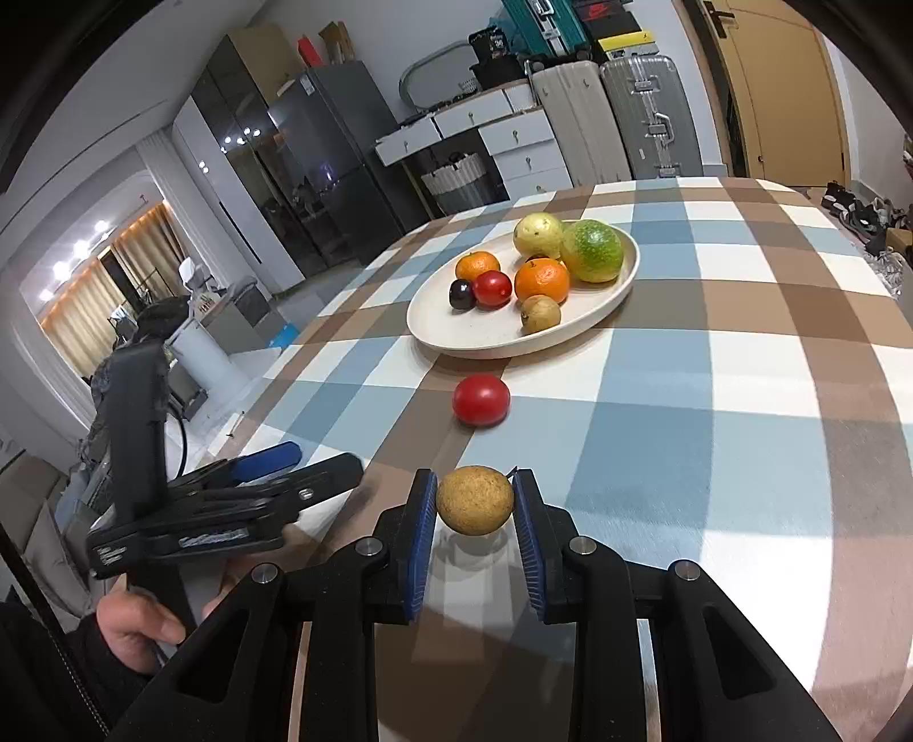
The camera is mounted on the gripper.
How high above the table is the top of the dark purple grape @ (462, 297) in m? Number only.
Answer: 0.027
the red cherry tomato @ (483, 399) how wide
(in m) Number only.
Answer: 0.032
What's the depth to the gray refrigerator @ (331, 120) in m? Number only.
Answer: 1.458
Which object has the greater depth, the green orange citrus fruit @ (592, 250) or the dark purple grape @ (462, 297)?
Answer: dark purple grape
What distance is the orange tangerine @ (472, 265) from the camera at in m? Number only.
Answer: 0.300
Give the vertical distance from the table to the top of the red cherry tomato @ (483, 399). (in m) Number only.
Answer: 0.026
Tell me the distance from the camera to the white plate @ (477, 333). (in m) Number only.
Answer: 0.273
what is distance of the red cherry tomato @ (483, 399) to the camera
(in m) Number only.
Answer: 0.190
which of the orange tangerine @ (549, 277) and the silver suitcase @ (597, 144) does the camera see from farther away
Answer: silver suitcase
